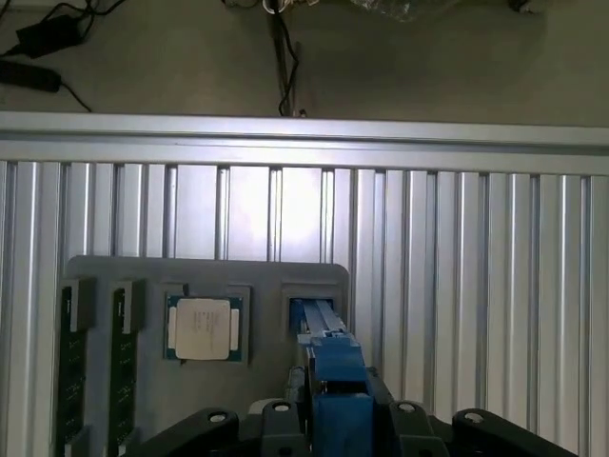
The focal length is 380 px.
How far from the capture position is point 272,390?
0.27 meters

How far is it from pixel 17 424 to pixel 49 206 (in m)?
0.16

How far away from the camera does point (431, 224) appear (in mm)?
287

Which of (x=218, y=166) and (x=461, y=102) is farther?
(x=461, y=102)

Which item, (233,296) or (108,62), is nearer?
(233,296)

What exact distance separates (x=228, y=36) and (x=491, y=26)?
0.82m

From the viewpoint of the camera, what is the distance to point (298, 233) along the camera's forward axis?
0.28 meters

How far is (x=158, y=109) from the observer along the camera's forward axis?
3.706ft

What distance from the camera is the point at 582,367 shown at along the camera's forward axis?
28.4 cm

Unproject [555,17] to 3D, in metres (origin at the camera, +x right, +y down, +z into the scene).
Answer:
(0.795, -0.681, 1.172)

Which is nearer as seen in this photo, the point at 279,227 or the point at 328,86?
the point at 279,227

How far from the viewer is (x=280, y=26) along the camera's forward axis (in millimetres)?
381

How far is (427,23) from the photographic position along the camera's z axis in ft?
3.80

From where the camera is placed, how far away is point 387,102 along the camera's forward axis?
1.14m

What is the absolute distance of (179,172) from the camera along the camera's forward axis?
0.28m

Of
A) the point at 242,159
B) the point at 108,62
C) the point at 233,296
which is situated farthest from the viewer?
the point at 108,62

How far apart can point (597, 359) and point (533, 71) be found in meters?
1.17

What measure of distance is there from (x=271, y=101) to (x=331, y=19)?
0.32 metres

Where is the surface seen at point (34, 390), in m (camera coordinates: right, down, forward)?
(-0.200, 0.118, 0.276)

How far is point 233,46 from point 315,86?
0.921 feet

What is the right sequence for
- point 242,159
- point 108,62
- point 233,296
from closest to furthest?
point 233,296
point 242,159
point 108,62

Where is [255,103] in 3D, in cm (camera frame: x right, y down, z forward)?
(-14.7, -39.5, 113.9)

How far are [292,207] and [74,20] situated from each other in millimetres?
1235
